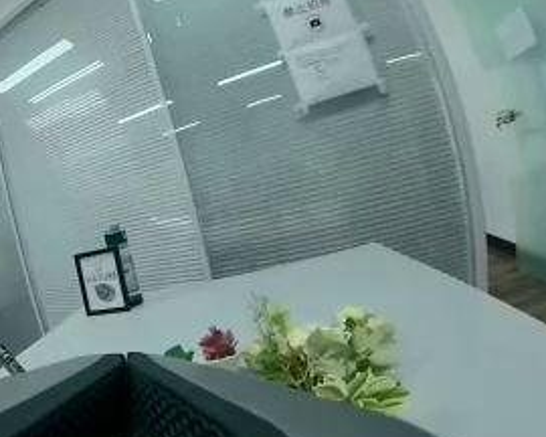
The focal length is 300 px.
How far away from the viewer does pixel (320,29) sit? Tell me briefly.
Answer: I'd estimate 46.1 inches.
Could you work out the distance between pixel (142,65) and pixel (134,280)? Tell me briefly.
Answer: My estimate is 38.1 inches.
How far is pixel (19,239) located from pixel (320,29)? Tell me briefly.
Answer: ~73.5 inches
